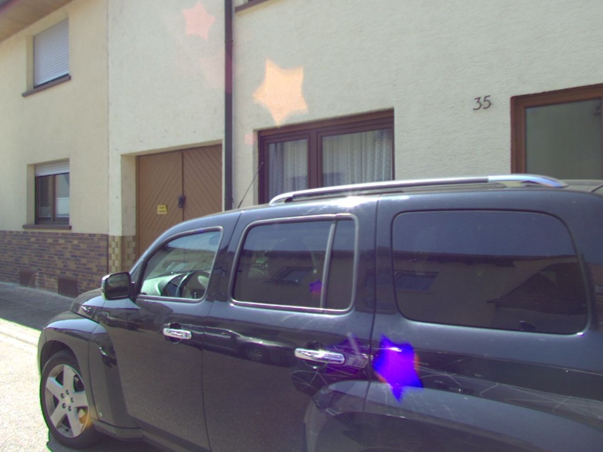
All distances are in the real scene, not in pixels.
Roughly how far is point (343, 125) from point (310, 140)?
1.59ft

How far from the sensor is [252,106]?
6.19m

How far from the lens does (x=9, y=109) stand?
35.5ft

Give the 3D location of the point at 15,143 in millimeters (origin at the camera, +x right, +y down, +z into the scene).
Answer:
(-6284, -1753, 10671)

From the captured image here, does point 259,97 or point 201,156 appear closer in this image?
point 259,97

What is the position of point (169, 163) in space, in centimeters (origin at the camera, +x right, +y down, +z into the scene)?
(-207, -95, 770)

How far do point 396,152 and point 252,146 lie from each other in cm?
193

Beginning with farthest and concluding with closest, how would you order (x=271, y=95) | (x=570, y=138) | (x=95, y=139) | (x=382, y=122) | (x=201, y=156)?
(x=95, y=139), (x=201, y=156), (x=271, y=95), (x=382, y=122), (x=570, y=138)

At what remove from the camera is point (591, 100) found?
13.4 ft

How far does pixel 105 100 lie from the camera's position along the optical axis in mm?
8359

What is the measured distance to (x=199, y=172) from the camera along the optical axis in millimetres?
7291

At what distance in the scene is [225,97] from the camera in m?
6.32

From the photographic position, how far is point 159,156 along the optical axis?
26.0ft

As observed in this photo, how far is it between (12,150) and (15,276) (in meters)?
2.72

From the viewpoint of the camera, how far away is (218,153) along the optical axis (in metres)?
7.01

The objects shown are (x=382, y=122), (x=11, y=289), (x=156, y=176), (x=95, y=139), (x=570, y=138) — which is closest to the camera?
(x=570, y=138)

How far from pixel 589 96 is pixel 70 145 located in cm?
837

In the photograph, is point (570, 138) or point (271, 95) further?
point (271, 95)

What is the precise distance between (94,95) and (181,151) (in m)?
2.40

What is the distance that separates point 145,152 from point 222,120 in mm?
2137

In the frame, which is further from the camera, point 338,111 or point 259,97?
point 259,97

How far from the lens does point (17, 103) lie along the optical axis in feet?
34.7

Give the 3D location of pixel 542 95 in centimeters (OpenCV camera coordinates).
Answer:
(202, -107, 426)
